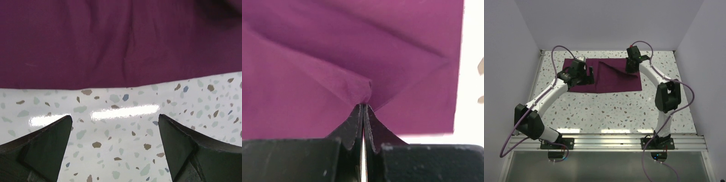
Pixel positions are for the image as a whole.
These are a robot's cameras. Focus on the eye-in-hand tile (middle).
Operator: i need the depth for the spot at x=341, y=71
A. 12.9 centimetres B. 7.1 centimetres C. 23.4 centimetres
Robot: C. 23.4 centimetres
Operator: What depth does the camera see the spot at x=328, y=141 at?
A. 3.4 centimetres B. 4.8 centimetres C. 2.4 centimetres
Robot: A. 3.4 centimetres
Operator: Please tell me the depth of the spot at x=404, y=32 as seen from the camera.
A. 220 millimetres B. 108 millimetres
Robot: A. 220 millimetres
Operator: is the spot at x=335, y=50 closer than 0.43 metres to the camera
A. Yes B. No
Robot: A. Yes
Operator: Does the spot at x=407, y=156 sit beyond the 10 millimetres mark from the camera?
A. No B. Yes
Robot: B. Yes
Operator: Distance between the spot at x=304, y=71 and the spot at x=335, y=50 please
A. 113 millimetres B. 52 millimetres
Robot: B. 52 millimetres
